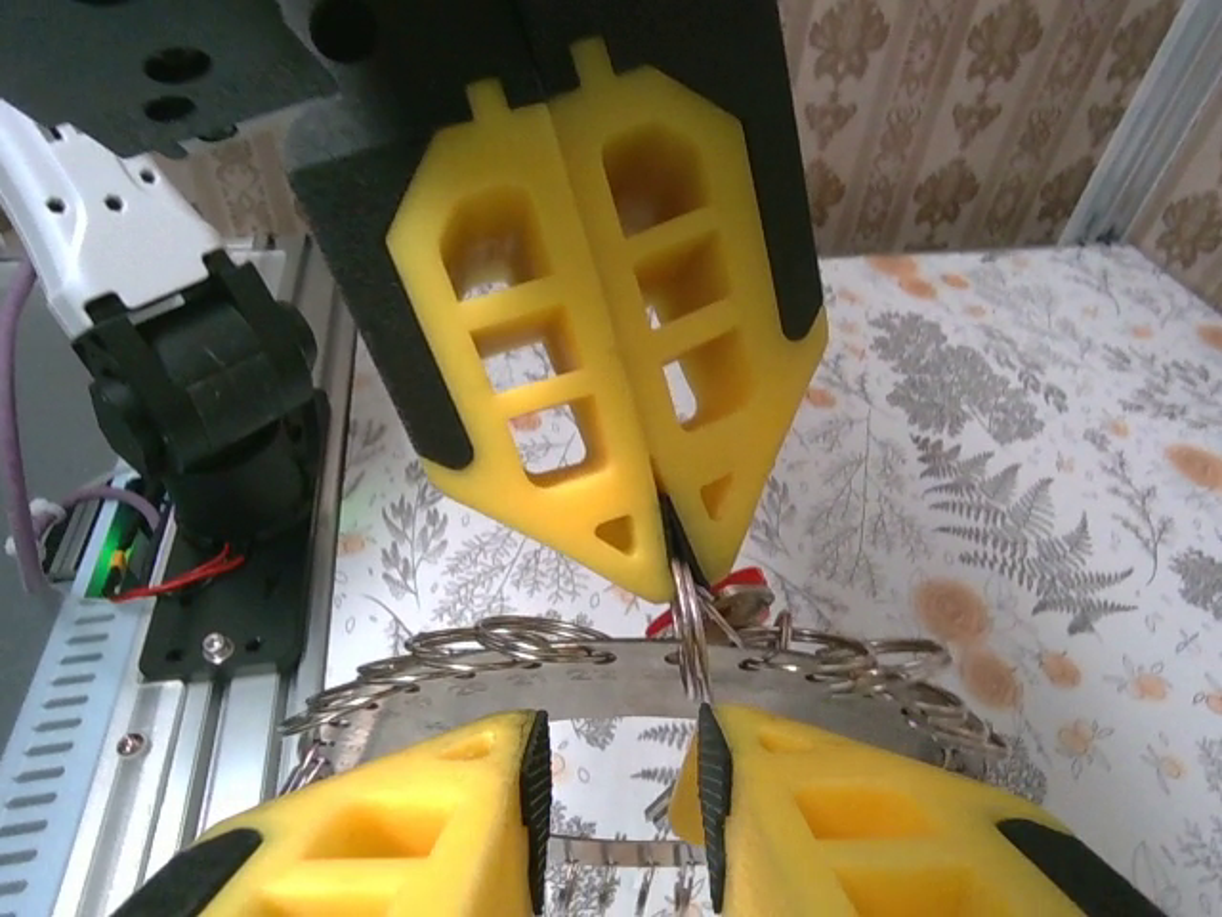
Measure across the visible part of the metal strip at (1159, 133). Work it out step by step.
Real size ≈ 5.6 cm
Endpoints: (1125, 115), (1179, 144)
Apparent size = √((1179 − 1125)² + (144 − 115)²) = 61 px
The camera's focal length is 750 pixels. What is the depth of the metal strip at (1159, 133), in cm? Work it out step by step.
Distance = focal length × real size / apparent size = 750 × 5.6 / 61 = 68.9 cm
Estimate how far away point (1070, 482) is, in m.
0.470
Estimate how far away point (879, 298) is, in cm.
61.1
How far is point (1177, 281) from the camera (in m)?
0.707
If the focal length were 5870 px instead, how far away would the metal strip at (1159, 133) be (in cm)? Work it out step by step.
Distance = focal length × real size / apparent size = 5870 × 5.6 / 61 = 538.9 cm
